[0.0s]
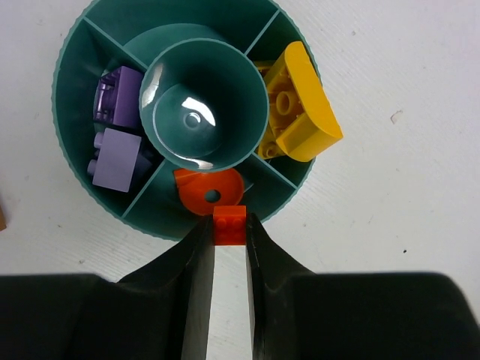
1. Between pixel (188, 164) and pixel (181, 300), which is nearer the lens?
pixel (181, 300)
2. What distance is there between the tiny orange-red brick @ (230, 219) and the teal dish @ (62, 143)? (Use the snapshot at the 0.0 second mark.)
93mm
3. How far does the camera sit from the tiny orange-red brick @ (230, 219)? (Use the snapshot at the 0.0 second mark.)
142mm
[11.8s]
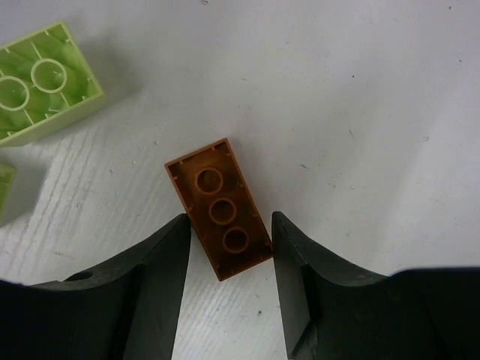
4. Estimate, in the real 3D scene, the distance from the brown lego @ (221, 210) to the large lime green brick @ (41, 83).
91mm
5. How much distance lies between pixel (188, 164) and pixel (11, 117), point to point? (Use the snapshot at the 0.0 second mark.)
171mm
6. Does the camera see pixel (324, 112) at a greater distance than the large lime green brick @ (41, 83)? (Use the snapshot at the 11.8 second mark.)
yes
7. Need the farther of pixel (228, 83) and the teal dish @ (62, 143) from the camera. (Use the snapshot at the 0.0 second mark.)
pixel (228, 83)
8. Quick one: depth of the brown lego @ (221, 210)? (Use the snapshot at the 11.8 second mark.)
142mm
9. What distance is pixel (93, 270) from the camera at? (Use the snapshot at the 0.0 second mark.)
251mm
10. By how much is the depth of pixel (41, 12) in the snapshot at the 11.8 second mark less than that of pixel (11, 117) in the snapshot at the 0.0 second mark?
91mm
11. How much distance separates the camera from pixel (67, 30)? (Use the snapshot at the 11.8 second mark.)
112mm
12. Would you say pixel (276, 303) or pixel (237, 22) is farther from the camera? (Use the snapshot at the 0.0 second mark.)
pixel (237, 22)
